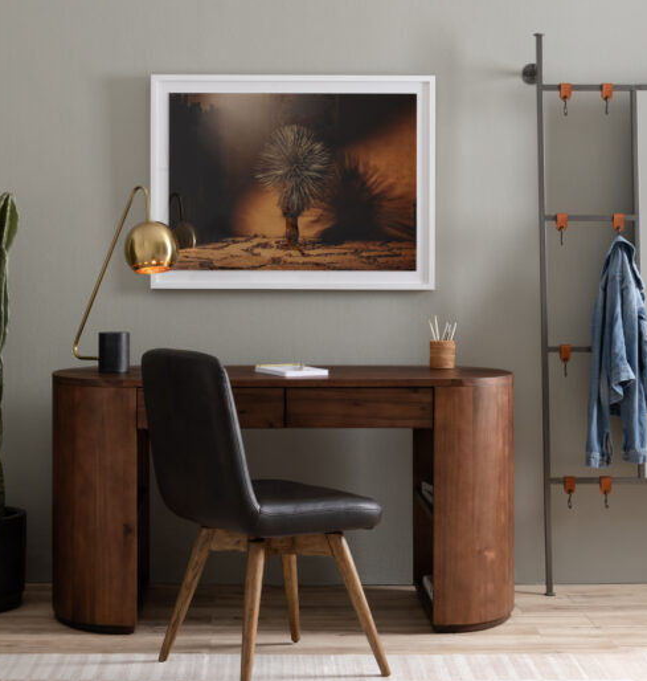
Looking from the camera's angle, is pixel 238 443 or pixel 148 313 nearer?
pixel 238 443

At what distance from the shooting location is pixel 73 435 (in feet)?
9.05

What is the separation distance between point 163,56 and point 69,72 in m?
0.34

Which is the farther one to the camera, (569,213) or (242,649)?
(569,213)

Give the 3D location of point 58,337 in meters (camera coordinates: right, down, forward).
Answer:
(-0.95, -0.01, 3.26)

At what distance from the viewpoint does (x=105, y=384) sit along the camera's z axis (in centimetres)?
272

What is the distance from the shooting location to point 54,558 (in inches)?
112

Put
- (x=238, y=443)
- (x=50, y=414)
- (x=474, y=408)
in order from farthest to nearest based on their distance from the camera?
(x=50, y=414) → (x=474, y=408) → (x=238, y=443)

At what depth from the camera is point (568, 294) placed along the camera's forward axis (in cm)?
333

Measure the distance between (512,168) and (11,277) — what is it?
184cm

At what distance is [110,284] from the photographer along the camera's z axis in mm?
3274

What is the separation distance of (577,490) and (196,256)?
5.28 feet

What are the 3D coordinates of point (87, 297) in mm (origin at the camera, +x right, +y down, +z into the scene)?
(-846, -154, 3270)

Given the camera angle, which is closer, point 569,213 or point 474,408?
point 474,408

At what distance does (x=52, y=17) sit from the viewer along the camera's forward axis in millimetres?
3233

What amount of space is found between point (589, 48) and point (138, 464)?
2.15 m

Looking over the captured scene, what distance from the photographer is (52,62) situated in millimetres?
3241

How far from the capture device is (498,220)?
3.33 metres

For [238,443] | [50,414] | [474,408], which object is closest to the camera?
[238,443]

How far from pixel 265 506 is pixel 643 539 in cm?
170

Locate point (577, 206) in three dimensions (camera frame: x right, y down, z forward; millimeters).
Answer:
(915, -484, 3331)

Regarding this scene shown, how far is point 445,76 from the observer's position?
3306 millimetres

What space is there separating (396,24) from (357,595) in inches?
79.0
